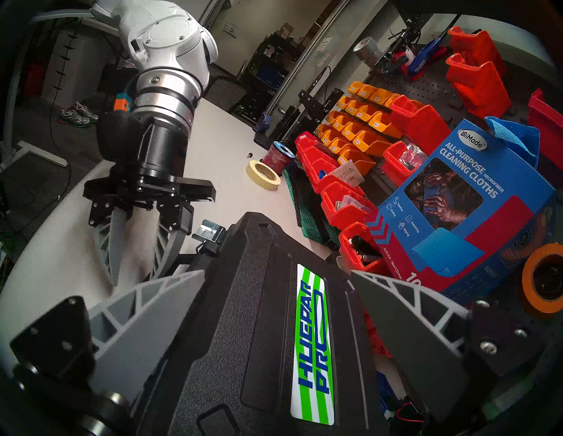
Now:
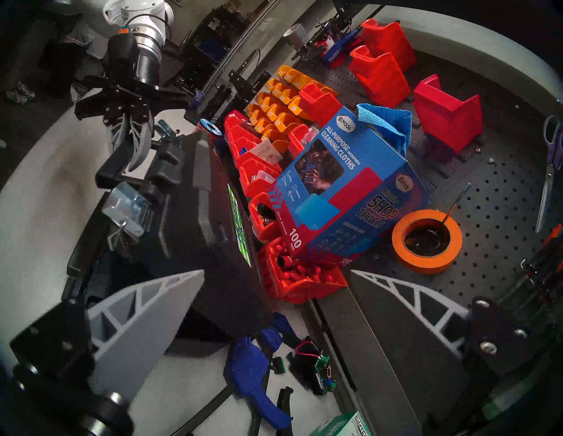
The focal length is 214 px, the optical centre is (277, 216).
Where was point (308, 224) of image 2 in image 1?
[436, 268]
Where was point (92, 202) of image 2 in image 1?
hidden
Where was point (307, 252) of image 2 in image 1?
hidden
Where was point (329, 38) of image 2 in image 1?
[408, 48]
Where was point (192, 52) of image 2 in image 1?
[251, 80]
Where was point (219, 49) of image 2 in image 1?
[275, 76]
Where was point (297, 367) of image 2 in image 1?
[396, 432]
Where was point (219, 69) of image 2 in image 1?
[279, 95]
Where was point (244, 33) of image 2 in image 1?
[303, 55]
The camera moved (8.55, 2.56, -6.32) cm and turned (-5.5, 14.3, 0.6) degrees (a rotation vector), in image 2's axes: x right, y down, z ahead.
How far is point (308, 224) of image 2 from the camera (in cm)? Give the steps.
In image 1: (436, 268)
Lens distortion: too large to triangulate
Depth by eye ≈ 36.9 cm
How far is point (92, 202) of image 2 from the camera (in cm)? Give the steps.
In image 1: hidden, so can't triangulate
Depth by eye ≈ 33.0 cm
